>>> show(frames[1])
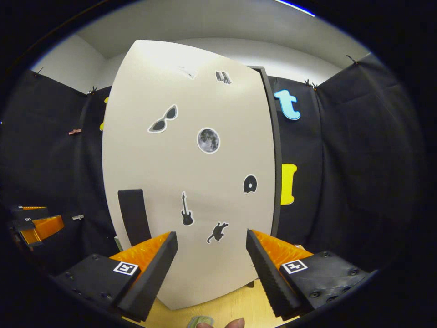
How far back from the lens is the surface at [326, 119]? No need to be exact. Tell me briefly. About 83 cm from the camera.
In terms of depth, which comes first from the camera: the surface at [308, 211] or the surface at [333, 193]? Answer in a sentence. The surface at [333, 193] is closer.
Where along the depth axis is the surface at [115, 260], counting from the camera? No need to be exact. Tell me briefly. Estimated at 6 cm.
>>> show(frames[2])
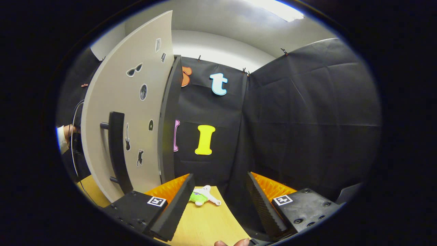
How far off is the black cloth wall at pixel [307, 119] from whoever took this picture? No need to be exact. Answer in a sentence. I'd estimate 49 cm.
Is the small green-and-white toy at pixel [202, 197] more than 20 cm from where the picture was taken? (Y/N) Y
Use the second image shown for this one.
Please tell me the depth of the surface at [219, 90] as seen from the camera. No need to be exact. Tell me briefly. Close to 102 cm.
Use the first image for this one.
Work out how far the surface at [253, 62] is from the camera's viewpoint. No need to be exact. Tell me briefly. Depth: 87 cm.
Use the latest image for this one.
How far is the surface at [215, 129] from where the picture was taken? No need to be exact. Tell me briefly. 103 cm from the camera.
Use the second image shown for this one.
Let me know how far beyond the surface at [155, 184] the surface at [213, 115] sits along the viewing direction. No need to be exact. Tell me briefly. Something like 71 cm.
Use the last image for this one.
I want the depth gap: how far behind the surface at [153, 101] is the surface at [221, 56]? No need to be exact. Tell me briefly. 73 cm farther.
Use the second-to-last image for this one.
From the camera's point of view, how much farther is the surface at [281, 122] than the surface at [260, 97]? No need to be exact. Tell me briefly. Close to 54 cm.
